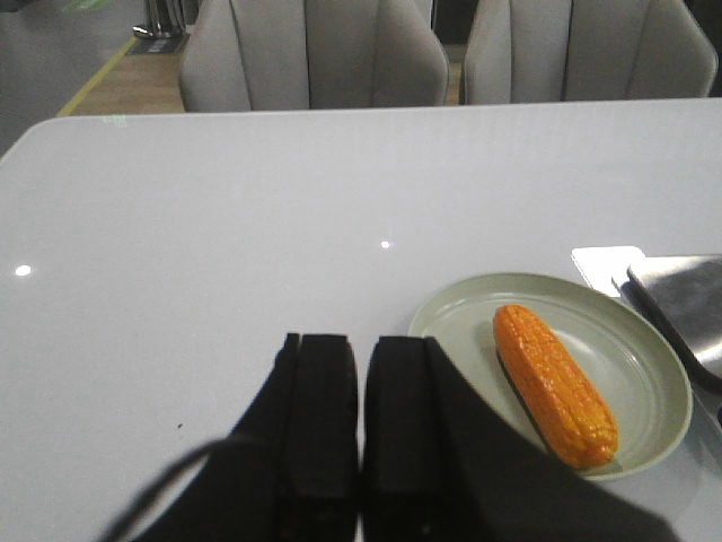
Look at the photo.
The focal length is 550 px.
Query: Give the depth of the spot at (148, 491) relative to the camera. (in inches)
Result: 13.9 inches
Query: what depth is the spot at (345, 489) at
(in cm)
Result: 7.2 centimeters
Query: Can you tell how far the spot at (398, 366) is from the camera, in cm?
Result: 9.9 centimeters
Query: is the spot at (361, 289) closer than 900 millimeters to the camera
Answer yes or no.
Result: yes
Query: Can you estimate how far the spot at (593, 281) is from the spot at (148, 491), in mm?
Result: 410 millimeters
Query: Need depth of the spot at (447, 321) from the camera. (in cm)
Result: 45.7 centimeters
